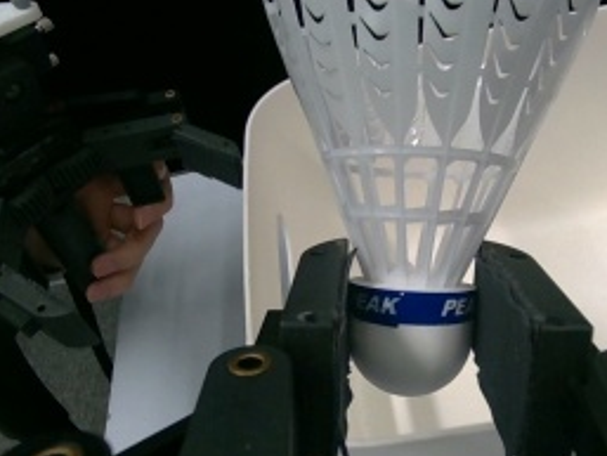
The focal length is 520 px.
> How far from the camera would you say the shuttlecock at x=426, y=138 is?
2.9 in
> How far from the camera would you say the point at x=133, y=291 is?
15.3 in
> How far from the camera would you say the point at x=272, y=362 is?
2.7 in
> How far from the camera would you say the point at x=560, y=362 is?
2.6 in
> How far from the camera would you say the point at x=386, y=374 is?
3.5 in
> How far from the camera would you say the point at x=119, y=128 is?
10.3 in
